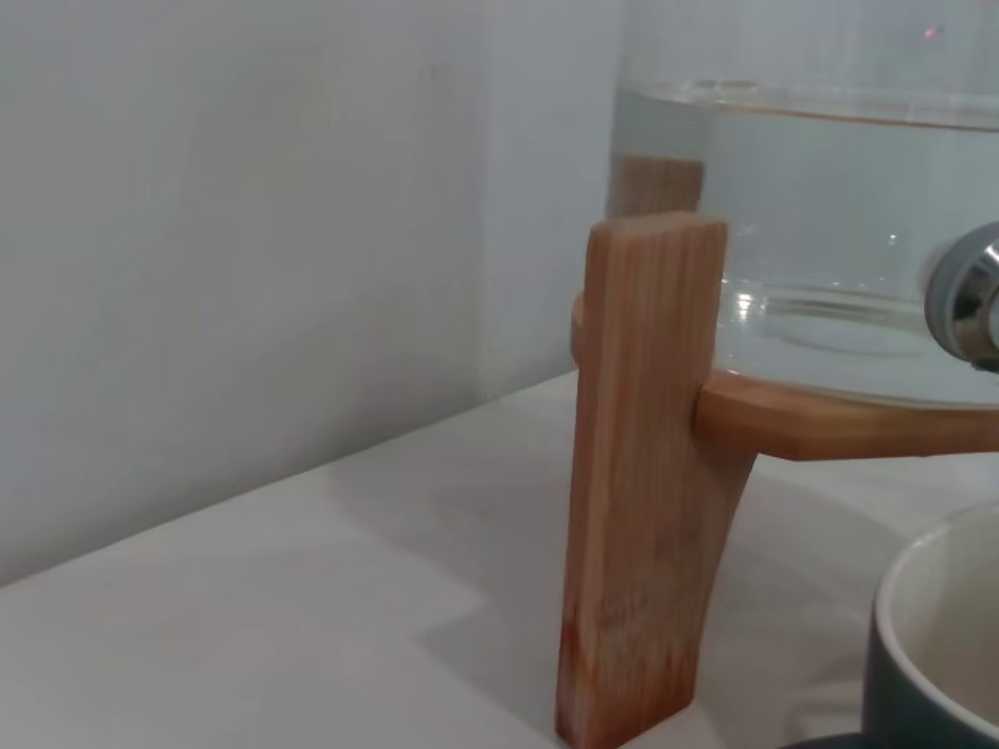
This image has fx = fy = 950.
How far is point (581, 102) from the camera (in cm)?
50.4
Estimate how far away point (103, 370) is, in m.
0.34
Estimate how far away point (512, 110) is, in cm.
46.6
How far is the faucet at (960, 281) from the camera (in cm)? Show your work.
Physical size ≈ 2.7 cm
Edges: (960, 237), (960, 359)
Size in pixels = 359 − 237 = 122 px
Distance = focal length × physical size / size in pixels = 950 × 2.7 / 122 = 21.0 cm
